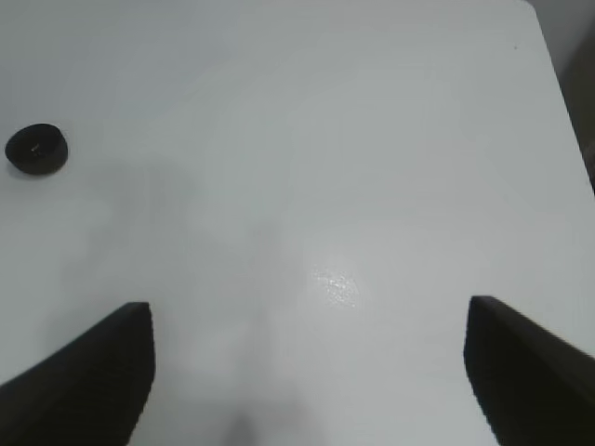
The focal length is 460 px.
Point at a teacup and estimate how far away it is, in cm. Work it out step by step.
Location: (36, 149)
Opposite edges: (18, 169), (58, 129)
Size in pixels = √((58 - 18)² + (169 - 129)²) = 57 px
Actual size ≈ 4.8 cm
Distance = focal length · actual size / size in pixels = 460 · 4.8 / 57 = 38.7 cm
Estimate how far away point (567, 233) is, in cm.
40.2
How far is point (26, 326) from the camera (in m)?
0.346
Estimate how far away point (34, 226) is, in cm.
38.7
